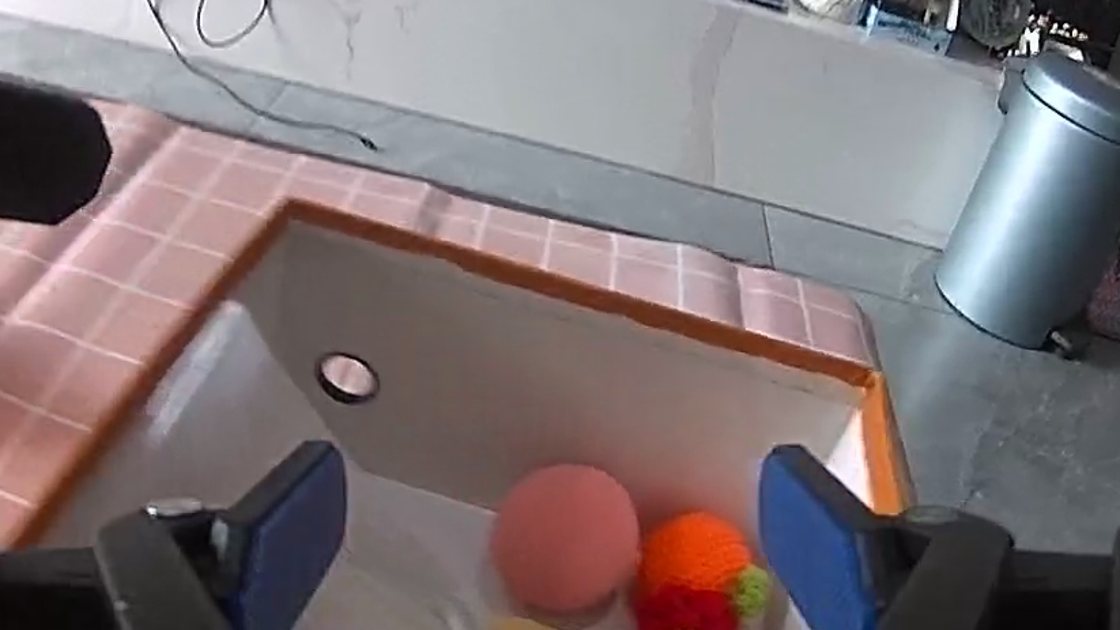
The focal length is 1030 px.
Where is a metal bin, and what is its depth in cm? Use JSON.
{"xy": [1043, 211], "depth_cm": 138.1}
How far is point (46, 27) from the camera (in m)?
1.610
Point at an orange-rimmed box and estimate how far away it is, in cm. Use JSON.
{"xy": [573, 306], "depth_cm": 34.2}
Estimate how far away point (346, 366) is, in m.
0.373
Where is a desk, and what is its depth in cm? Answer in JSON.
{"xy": [124, 245], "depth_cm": 49.0}
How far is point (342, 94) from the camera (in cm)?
163.4
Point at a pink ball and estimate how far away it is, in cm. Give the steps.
Pixel: (566, 538)
Edges: (494, 521), (637, 566)
Size in the image = sqrt((637 - 494)^2 + (566 - 521)^2) = 150 px
Real size ≈ 5.4 cm
Depth = focal length * real size / size in the image = 1030 * 5.4 / 150 = 37.1 cm
